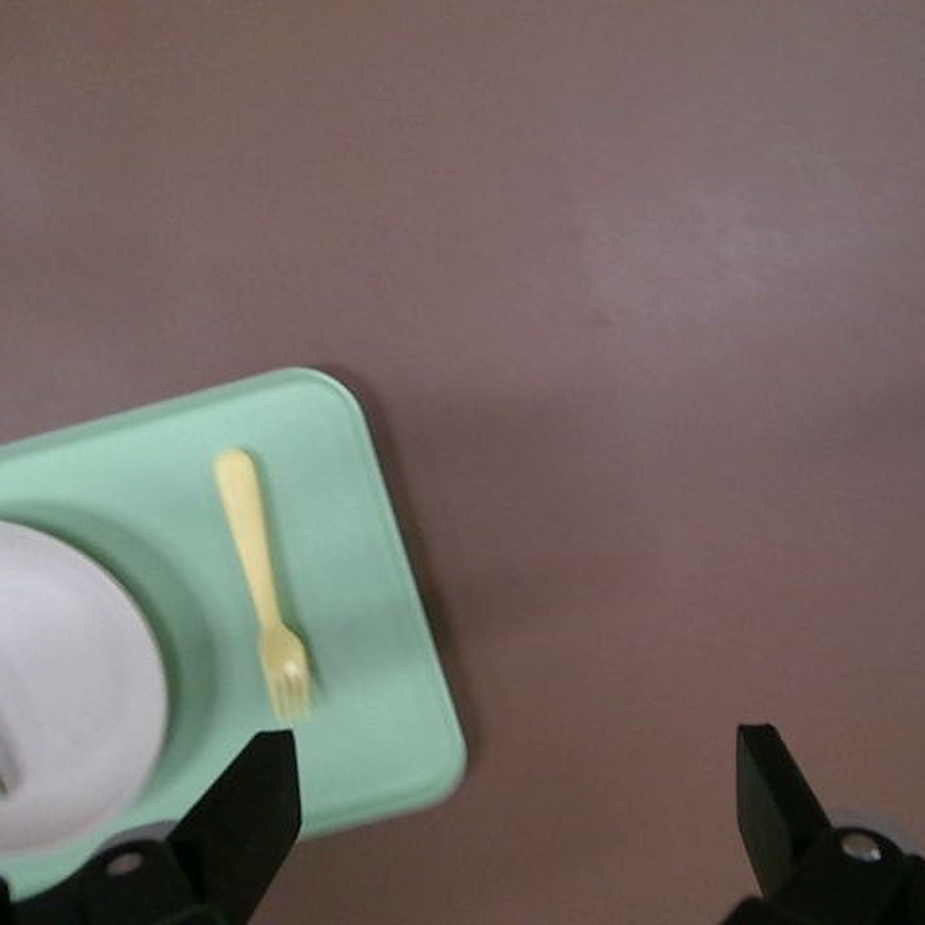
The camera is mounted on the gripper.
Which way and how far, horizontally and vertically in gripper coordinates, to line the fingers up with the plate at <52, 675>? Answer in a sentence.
To line the gripper up with the plate at <52, 675> in its own frame, it should move 28 cm left and 9 cm down.
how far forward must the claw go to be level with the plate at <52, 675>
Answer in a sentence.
Measured along the approach axis, the fingertips are short of the plate at <52, 675> by 26 cm.
